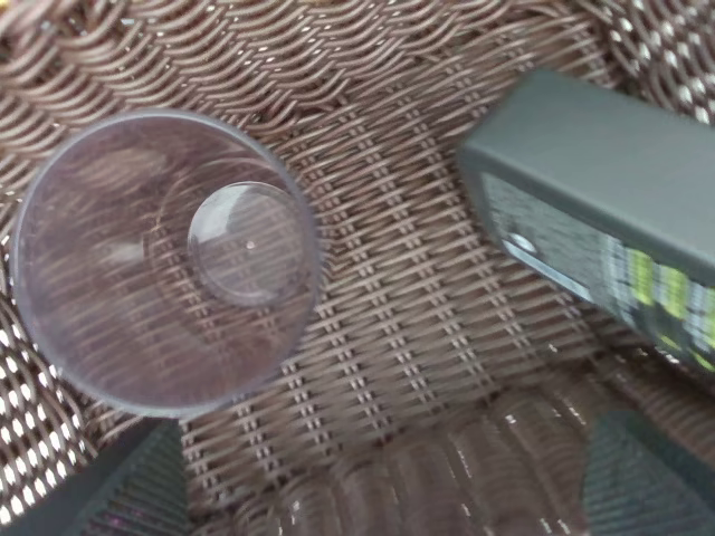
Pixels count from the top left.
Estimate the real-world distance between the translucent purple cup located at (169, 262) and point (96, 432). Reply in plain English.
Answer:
About 7.3 cm, straight-line.
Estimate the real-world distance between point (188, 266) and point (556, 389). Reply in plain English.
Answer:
About 14.3 cm, straight-line.
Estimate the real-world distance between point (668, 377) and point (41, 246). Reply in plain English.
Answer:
About 19.1 cm, straight-line.
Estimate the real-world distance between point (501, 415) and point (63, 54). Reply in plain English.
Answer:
About 17.9 cm, straight-line.
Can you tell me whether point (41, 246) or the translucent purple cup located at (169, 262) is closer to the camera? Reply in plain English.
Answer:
Point (41, 246) sits closer.
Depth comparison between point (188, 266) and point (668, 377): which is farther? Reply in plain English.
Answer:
I think point (188, 266).
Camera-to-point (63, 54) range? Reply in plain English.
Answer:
Approximately 18.6 cm.
